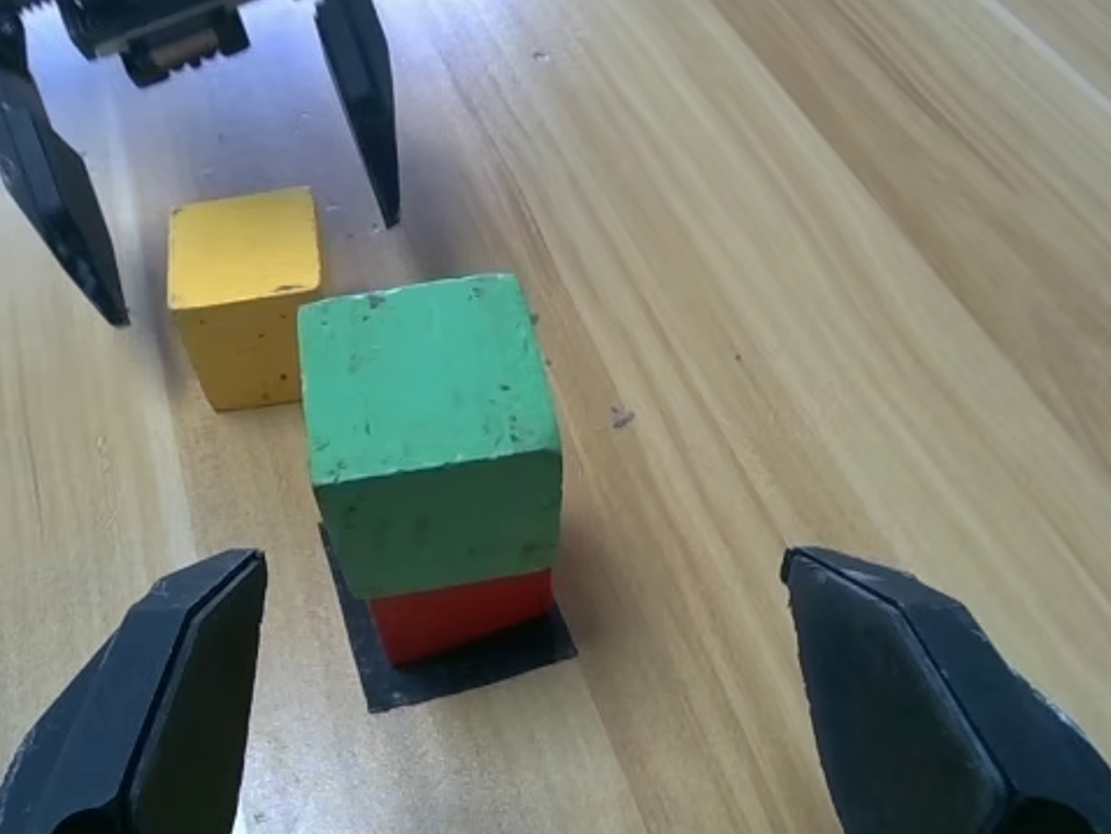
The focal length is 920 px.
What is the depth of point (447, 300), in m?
0.153
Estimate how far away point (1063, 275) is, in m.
0.245
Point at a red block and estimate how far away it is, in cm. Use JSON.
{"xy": [424, 623], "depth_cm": 18.9}
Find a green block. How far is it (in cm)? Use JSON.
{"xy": [433, 437], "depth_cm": 13.9}
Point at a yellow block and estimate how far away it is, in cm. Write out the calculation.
Location: (242, 256)
Opposite edges: (235, 197), (258, 405)
Apparent span = √((258 - 235)² + (405 - 197)²) = 209 px
Actual span ≈ 5.2 cm
Depth = focal length · actual span / apparent span = 920 · 5.2 / 209 = 22.9 cm
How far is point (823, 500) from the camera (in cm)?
21.7
